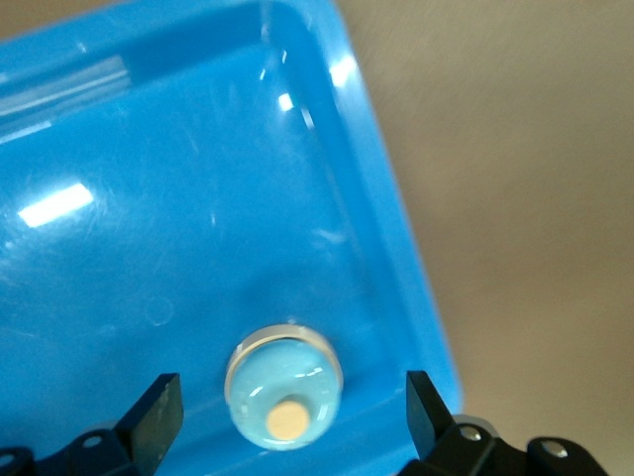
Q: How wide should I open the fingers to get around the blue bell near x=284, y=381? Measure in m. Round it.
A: roughly 0.06m
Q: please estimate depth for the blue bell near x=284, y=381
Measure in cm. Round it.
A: Somewhere near 19cm.
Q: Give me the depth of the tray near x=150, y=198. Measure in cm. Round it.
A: That's 20cm.
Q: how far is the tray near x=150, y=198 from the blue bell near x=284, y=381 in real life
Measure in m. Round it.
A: Close to 0.11m.
